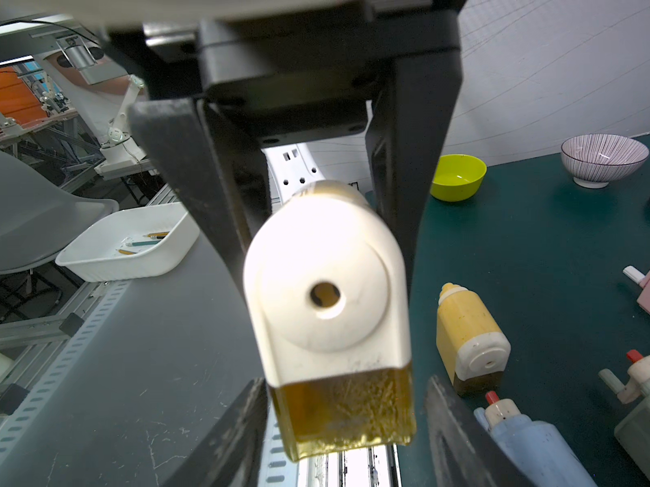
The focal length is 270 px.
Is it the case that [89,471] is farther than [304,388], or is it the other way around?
[89,471]

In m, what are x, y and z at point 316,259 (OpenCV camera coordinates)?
(-0.002, 0.004, 0.069)

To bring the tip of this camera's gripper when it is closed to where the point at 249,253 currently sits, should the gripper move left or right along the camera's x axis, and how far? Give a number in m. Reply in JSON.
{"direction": "left", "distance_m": 0.027}

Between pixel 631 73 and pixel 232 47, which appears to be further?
pixel 631 73

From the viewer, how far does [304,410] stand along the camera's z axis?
0.280ft

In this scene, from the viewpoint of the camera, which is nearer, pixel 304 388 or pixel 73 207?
pixel 304 388

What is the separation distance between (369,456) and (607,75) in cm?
72.2

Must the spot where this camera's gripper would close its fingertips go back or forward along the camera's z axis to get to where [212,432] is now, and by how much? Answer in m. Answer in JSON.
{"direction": "back", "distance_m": 0.024}

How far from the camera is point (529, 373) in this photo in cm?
28.6

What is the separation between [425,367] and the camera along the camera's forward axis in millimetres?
316

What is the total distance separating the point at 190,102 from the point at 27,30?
0.733 m

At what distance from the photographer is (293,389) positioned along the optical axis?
8.3 cm

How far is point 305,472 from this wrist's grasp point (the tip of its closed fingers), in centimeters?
23.8

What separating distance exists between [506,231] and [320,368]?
1.557 ft

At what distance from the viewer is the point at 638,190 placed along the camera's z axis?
17.30 inches

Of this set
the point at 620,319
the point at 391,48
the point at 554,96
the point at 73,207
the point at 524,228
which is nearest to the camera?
the point at 391,48

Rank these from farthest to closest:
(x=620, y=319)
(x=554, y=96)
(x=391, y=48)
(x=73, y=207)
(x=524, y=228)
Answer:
(x=73, y=207) → (x=554, y=96) → (x=524, y=228) → (x=620, y=319) → (x=391, y=48)

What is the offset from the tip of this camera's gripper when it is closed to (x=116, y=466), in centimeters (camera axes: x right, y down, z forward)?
(-23.2, 17.7, 22.3)

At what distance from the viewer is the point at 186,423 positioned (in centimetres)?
33.4

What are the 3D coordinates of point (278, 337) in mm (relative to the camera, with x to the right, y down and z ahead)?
(-12, 24, 78)

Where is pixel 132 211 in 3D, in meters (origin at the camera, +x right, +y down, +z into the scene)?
(-0.452, -0.072, 0.680)

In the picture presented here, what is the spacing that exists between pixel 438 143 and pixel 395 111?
0.016 metres

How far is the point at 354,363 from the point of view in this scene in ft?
0.263

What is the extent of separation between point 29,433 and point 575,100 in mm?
999

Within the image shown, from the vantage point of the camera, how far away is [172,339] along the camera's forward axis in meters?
0.433

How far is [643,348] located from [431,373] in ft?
0.750

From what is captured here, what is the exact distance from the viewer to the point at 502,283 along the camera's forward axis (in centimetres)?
37.1
